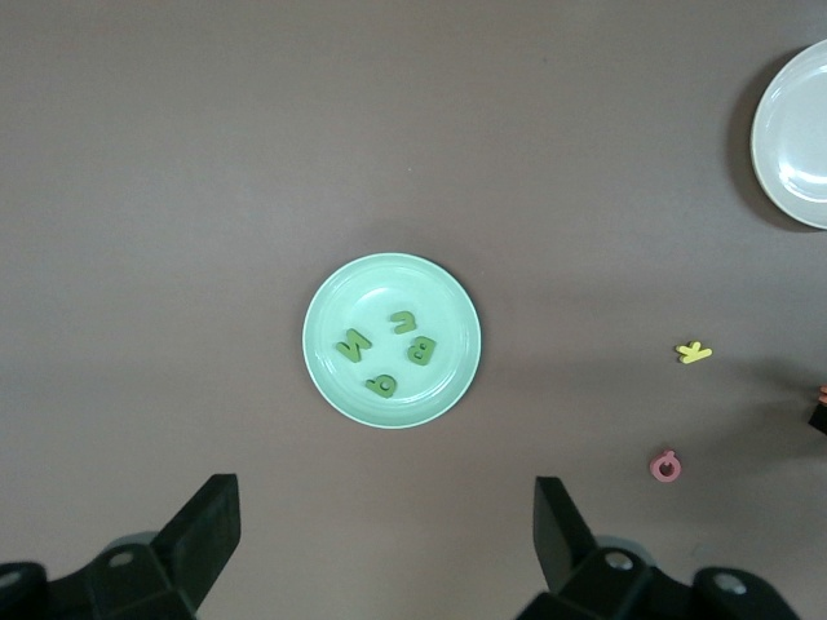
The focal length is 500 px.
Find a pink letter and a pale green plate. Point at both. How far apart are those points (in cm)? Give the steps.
Pink letter: pixel (664, 466), depth: about 59.3 cm
Pale green plate: pixel (324, 322), depth: about 57.4 cm
Offset in the image plane: about 43.6 cm
Depth offset = 59.3 - 57.4 = 1.9 cm
Straight-line distance = sqrt(offset in the image plane^2 + depth offset^2) = sqrt(43.6^2 + 1.9^2) = 43.6 cm
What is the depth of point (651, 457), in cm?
59.5
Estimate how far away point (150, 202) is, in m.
0.575
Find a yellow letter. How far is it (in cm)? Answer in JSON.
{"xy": [695, 353], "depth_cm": 57.1}
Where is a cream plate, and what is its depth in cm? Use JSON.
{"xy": [795, 137], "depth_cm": 53.2}
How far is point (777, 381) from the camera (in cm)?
57.9
